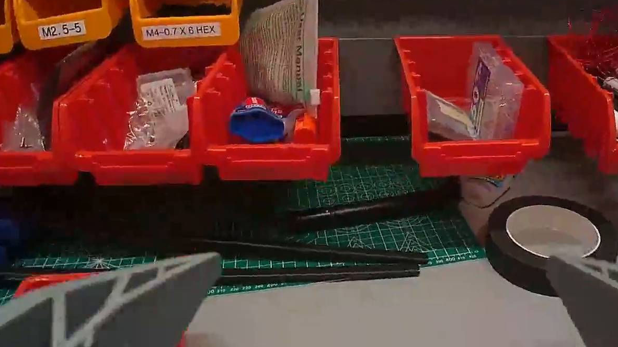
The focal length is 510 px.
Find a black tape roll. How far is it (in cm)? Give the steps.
Pixel: (548, 224)
Edge pixels: (486, 236), (617, 256)
Span in pixels = √((617 - 486)² + (256 - 236)²) = 133 px
Physical span ≈ 10.5 cm
Depth = focal length × physical span / span in pixels = 510 × 10.5 / 133 = 40.3 cm
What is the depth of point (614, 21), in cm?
50.2
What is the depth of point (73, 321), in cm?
7.4
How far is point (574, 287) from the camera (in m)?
0.100
